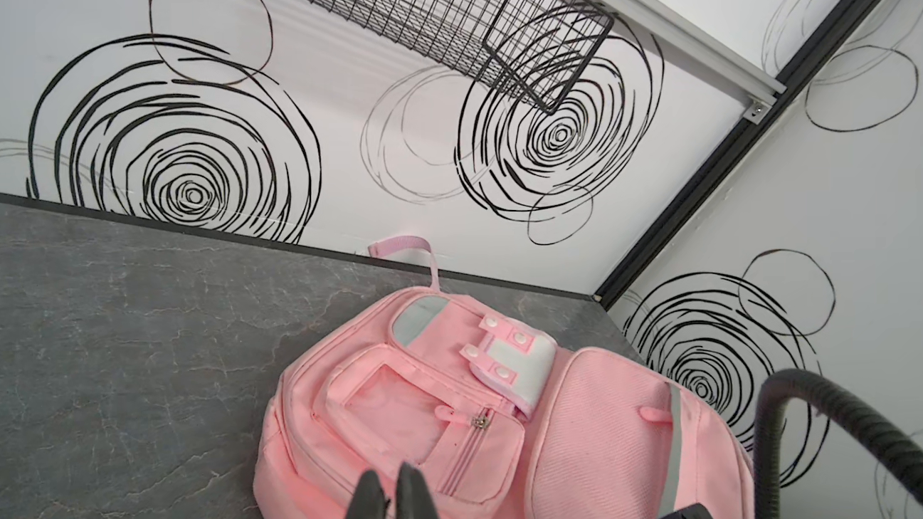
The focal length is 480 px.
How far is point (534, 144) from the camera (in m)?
0.694
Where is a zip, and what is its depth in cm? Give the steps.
Location: (480, 423)
Edge pixels: (446, 495), (488, 406)
Size in the image = √((488 - 446)² + (495 - 406)²) = 98 px
True size ≈ 7.6 cm
Depth = focal length · true size / size in the image = 480 · 7.6 / 98 = 37.2 cm
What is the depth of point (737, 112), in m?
0.760
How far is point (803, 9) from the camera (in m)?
0.677
